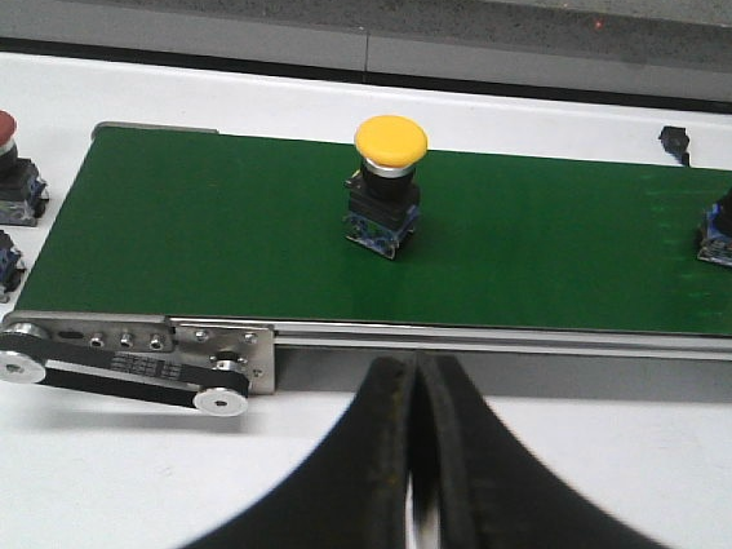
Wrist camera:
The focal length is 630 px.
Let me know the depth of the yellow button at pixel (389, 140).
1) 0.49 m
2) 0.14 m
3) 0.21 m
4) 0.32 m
4

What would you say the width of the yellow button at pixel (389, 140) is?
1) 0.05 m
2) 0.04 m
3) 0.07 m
2

